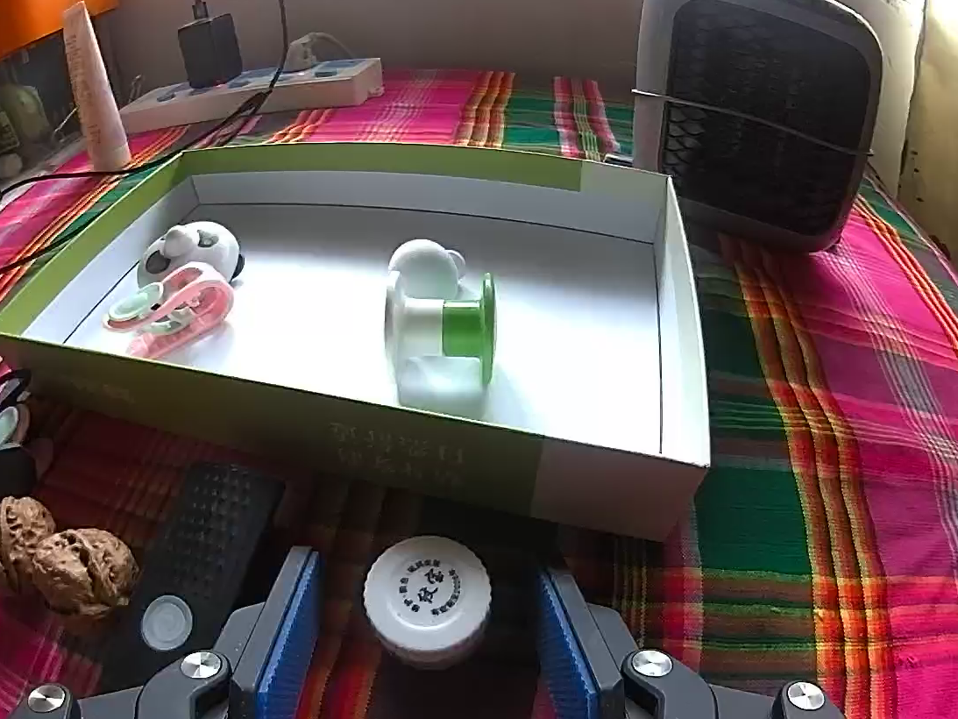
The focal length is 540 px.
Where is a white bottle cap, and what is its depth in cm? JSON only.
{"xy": [425, 590], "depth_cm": 10.8}
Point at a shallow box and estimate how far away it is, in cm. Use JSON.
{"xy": [615, 416], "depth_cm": 15.5}
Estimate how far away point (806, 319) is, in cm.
18.2
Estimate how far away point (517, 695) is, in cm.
10.8
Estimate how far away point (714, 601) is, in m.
0.117
